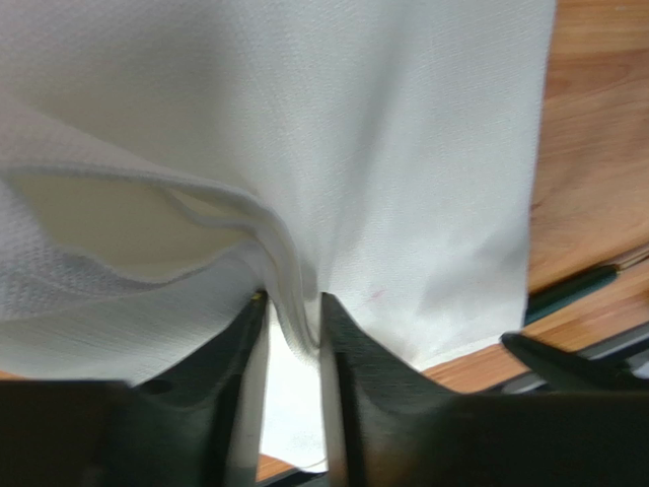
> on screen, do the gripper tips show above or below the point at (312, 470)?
Above.
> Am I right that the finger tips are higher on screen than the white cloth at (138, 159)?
No.
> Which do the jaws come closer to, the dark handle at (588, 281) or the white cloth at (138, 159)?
The white cloth.
